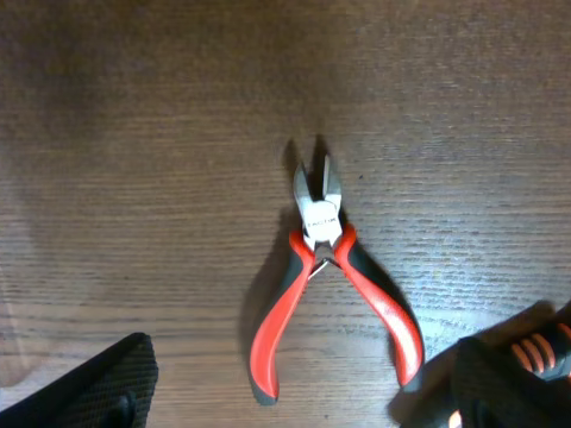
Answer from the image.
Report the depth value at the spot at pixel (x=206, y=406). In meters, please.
0.185 m
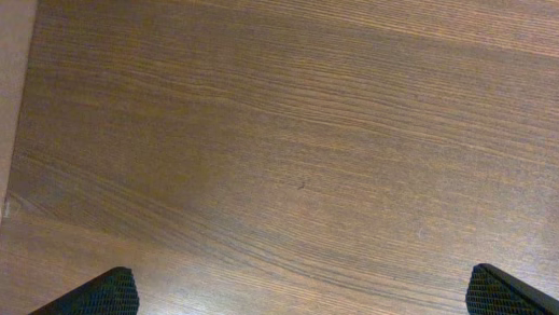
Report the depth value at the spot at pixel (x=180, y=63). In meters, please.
0.404 m
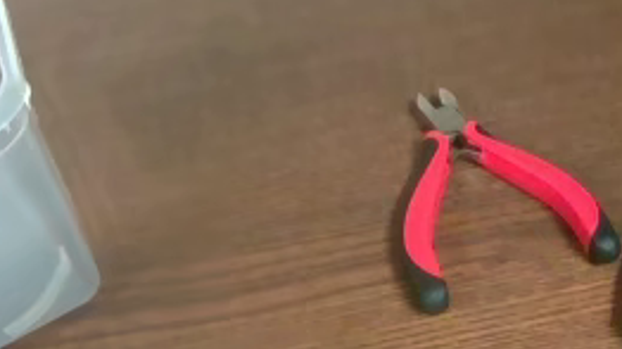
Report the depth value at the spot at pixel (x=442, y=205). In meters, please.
0.299 m
